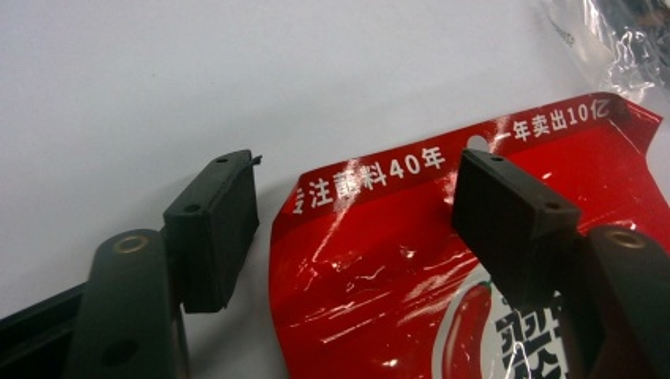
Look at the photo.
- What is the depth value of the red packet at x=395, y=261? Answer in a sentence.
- The photo places the red packet at x=395, y=261 at a depth of 9.5 centimetres.
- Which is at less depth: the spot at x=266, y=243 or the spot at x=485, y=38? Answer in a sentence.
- Between the spot at x=266, y=243 and the spot at x=485, y=38, the one closer to the camera is the spot at x=266, y=243.
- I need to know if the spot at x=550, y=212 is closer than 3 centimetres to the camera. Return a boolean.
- False
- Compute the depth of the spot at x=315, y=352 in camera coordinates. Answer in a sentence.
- The z-distance from the camera to the spot at x=315, y=352 is 8.6 centimetres.
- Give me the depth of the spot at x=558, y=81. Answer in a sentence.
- The range from the camera to the spot at x=558, y=81 is 17.2 centimetres.
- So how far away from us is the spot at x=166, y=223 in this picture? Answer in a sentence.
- From the viewpoint of this photo, the spot at x=166, y=223 is 6.8 centimetres away.
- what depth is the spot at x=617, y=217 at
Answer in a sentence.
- The spot at x=617, y=217 has a depth from the camera of 12.5 centimetres.
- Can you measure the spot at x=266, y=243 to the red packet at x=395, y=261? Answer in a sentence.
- Between the spot at x=266, y=243 and the red packet at x=395, y=261, the distance is 3.7 centimetres.
